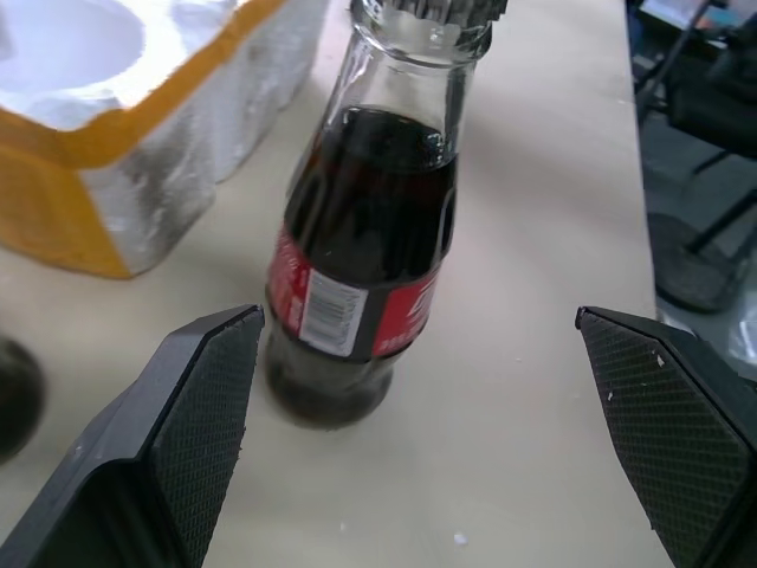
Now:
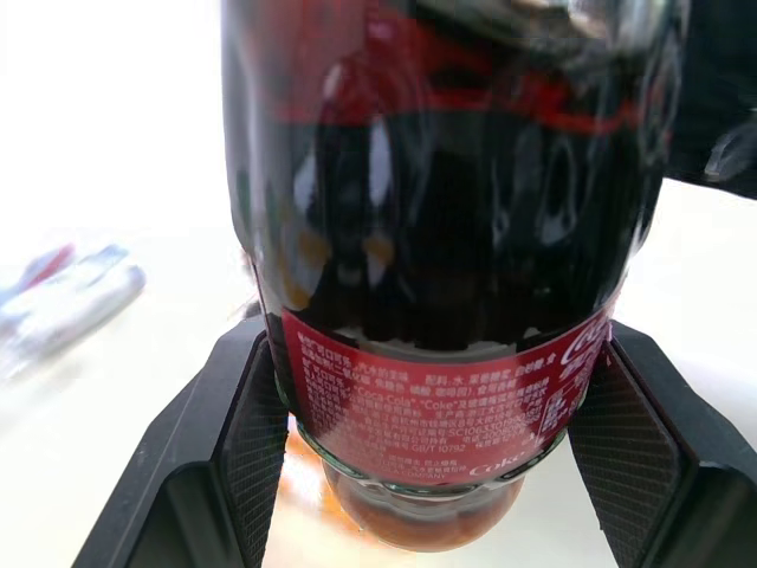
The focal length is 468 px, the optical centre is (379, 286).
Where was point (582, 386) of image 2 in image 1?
on the gripper
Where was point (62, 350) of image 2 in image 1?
out of view
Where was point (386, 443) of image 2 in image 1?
moved
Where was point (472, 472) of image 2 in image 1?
moved
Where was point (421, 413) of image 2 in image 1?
moved
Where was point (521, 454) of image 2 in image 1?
moved
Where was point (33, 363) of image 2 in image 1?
out of view
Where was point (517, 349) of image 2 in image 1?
moved
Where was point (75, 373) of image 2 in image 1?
out of view
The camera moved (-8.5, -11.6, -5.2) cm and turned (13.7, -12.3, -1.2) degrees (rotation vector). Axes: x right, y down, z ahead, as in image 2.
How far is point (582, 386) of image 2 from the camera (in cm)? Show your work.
In image 1: it moves with the camera, so can't triangulate
Estimated depth: about 6.8 cm
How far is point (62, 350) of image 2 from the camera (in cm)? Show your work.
In image 1: out of view, so can't triangulate
Estimated depth: about 37.2 cm
